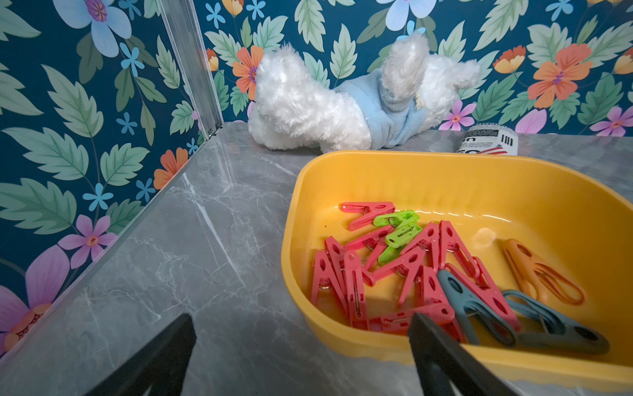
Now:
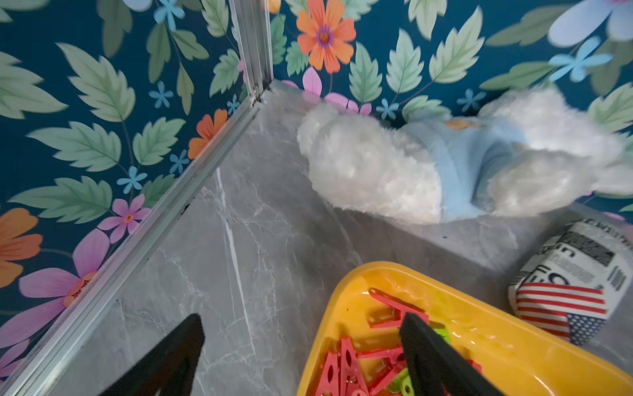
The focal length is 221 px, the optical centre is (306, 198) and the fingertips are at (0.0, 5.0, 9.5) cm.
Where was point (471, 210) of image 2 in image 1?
[386, 115]
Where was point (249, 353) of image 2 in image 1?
[238, 287]
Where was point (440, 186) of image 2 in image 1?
[357, 104]
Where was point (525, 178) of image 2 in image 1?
[394, 57]
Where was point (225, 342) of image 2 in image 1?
[211, 287]
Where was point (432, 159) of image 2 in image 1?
[345, 91]
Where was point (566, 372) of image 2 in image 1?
[508, 193]
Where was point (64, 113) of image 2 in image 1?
[39, 118]
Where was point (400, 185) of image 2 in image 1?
[325, 98]
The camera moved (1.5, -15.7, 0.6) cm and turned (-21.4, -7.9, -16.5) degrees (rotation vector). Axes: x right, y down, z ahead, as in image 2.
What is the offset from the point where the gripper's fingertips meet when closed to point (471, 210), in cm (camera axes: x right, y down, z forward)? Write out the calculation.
Match in image 1: (386, 115)
Lens distortion: small
Without the rotation = (386, 115) rotated by (21.4, 7.9, 16.5) degrees = (489, 32)
Shift in y = 32 - 210 = -178 px
Pixels from centre = 32 - 198 = -166 px
Depth = (focal length × move down - pixels from centre × move ahead) / shift = (221 × (-15.7) - (-166) × 0.6) / (-178) = (-3469.7 - (-99.6)) / (-178) = -3370.1 / (-178) = 18.9 cm
Right of the camera = (x - centre x) × depth / focal length = (471 - 306) × 18.9 / 221 = 14.1 cm
Down from the camera = (y - centre y) × depth / focal length = (210 - 198) × 18.9 / 221 = 1.0 cm
From the fingertips = (right, down, depth) - fingertips = (14.1, 1.0, 18.9) - (0.0, 5.0, 9.5) = (14.1, -4.0, 9.4) cm
Between the fingers? no
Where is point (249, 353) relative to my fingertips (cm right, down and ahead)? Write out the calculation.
Match in image 1: (238, 287)
Lens distortion: small
Without the rotation = (238, 287) rotated by (21.4, 7.9, 16.5) degrees = (264, 183)
Shift in y = 183 - 353 = -170 px
Pixels from centre = 183 - 198 = -15 px
Depth = (focal length × move down - pixels from centre × move ahead) / shift = (221 × (-15.7) - (-15) × 0.6) / (-170) = (-3469.7 - (-9)) / (-170) = -3460.7 / (-170) = 20.4 cm
Right of the camera ≈ -5.3 cm
Down from the camera ≈ 13.3 cm
From the fingertips = (right, down, depth) - fingertips = (-5.3, 13.3, 20.4) - (0.0, 5.0, 9.5) = (-5.3, 8.3, 10.9) cm
Between the fingers? no
